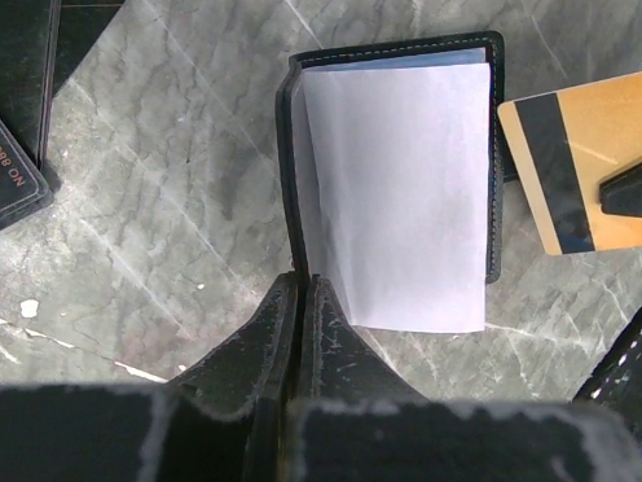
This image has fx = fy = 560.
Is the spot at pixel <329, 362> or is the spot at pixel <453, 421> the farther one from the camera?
the spot at pixel <329, 362>
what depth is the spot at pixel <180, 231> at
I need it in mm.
207 mm
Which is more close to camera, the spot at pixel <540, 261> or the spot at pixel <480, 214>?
the spot at pixel <480, 214>
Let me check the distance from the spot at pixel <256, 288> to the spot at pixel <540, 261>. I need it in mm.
131 mm
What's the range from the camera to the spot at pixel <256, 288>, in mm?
223 mm
